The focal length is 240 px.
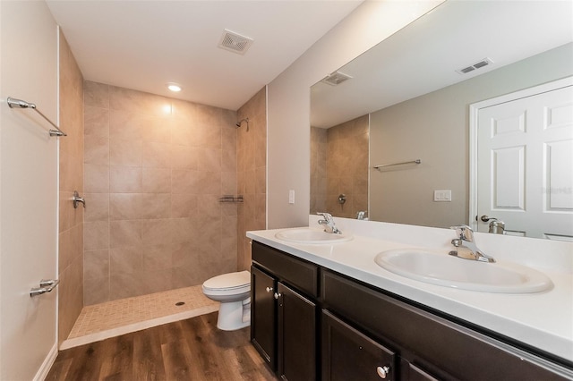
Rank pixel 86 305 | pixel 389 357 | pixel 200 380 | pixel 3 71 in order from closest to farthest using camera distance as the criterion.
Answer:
pixel 389 357 → pixel 3 71 → pixel 200 380 → pixel 86 305

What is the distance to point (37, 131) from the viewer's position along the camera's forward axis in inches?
53.6

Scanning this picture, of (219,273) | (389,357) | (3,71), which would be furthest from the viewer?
(219,273)

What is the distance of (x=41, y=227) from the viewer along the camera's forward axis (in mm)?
1423

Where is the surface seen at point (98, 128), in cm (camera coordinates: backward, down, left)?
(-252, -65, 196)

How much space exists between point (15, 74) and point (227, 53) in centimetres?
133

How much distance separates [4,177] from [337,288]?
1.51 metres

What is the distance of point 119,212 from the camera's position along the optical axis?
262 cm

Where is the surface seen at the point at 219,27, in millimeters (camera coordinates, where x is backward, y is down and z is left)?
(-1709, -1161, 474)

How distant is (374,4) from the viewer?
4.67 feet

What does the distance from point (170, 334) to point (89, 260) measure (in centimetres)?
126

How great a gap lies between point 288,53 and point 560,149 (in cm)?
181

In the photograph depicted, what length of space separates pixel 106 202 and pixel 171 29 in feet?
6.18

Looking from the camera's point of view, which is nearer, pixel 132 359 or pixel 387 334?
pixel 387 334

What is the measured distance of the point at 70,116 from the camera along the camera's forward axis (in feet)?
6.53

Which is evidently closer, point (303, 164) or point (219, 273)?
point (303, 164)

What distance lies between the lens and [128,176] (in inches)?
105

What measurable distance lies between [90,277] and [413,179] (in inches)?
122

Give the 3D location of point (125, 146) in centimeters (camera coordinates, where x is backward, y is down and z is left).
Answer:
(-265, -49, 177)

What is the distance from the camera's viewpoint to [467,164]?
1.06 metres

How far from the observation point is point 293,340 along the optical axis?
127 cm

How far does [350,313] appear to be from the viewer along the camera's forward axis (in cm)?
94
